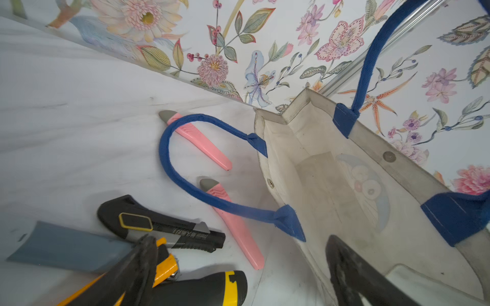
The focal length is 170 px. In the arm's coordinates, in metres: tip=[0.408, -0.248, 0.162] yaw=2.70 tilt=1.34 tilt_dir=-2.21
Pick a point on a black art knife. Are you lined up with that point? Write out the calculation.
Black art knife: at (164, 227)
Where the gripper would land, going straight down: (150, 289)
Error right in the image ≈ -0.010 m (as if seen from straight overhead; perspective puts the point's pixel right of the landing spot)
Error up in the image ≈ 0.051 m
Image right, in the arm's axes = (cos(yaw), sin(yaw)) = (cos(2.70), sin(2.70)) = (-0.904, 0.427)
Image up, in the arm's axes = (-sin(yaw), cos(yaw)) = (-0.427, -0.904)
Move = error right * image right + error up * image up = -0.010 * (-0.904, 0.427) + 0.051 * (-0.427, -0.904) = (-0.013, -0.050) m
Target = tip + move = (0.408, -0.248) + (-0.013, -0.050) = (0.395, -0.298) m
Distance to move = sqrt((-0.013)^2 + (-0.050)^2) = 0.052 m
Lined up (within 0.02 m)? 0.052 >= 0.02, so no
